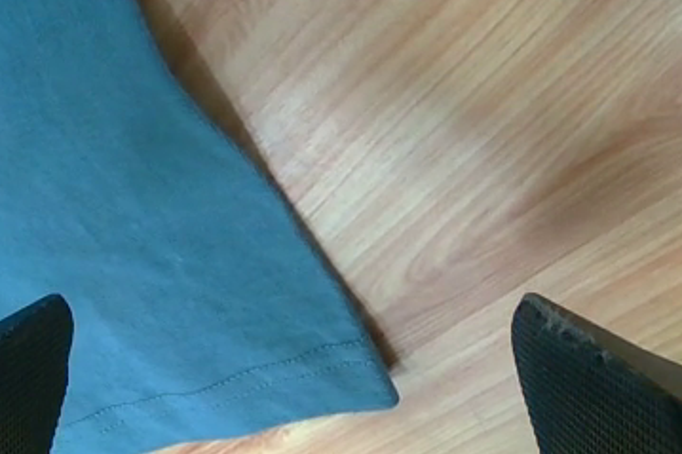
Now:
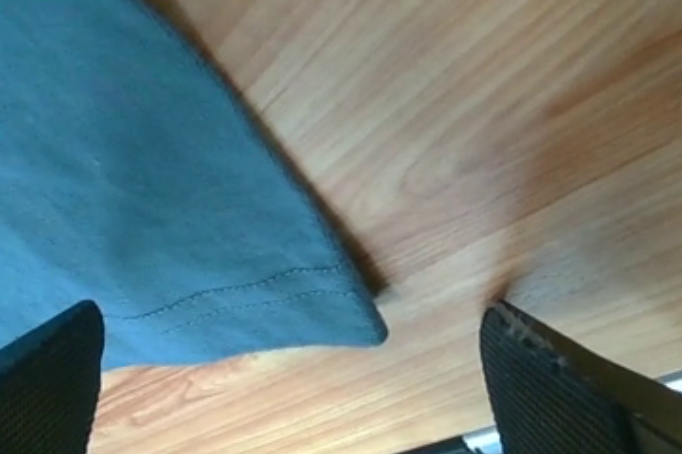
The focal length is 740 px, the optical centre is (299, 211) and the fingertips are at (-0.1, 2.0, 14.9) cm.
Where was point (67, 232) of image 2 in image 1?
[147, 319]
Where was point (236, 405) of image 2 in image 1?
out of view
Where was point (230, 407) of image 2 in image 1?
out of view
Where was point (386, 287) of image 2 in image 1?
[396, 362]
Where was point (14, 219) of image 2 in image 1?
[105, 308]
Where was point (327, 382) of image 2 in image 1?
out of view
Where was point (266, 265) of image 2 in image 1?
[303, 342]
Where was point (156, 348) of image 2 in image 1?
[205, 423]
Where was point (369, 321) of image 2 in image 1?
[384, 387]
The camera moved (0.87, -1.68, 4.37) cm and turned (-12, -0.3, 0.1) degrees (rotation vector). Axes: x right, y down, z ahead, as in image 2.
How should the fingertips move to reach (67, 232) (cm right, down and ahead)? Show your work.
In image 1: (147, 319)
Lens distortion: small
With the camera's turn undone = (147, 319) rotated by (12, 0.3, -0.1) degrees = (152, 163)
Disparity in x = 152 - 67 = 85 px
Pixels from centre = 152 - 299 = -147 px
Depth = (focal length * move right - pixels from centre * move ahead) / disparity = (740 * 0.87 - (-147) * 4.37) / 85 = (643.8 - (-642.39)) / 85 = 1286.19 / 85 = 15.1 cm
Right of the camera = (x - centre x) * depth / focal length = (67 - 299) * 15.1 / 740 = -4.7 cm
Down from the camera = (y - centre y) * depth / focal length = (232 - 211) * 15.1 / 740 = 0.4 cm
From the fingertips = (right, down, depth) - fingertips = (-4.7, 0.4, 15.1) - (-0.1, 2.0, 14.9) = (-4.6, -1.6, 0.2) cm
If I closed now, would that point be between the fingertips? maybe
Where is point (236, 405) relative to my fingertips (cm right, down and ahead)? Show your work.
In image 1: out of view, so can't triangulate
Depth ≈ 20.0 cm
Right of the camera = (x - centre x) * depth / focal length = (236 - 299) * 20.0 / 740 = -1.7 cm
Down from the camera = (y - centre y) * depth / focal length = (405 - 211) * 20.0 / 740 = 5.2 cm
From the fingertips = (right, down, depth) - fingertips = (-1.7, 5.2, 20.0) - (-0.1, 2.0, 14.9) = (-1.6, 3.2, 5.1) cm
If I closed now, would that point be between the fingertips? no
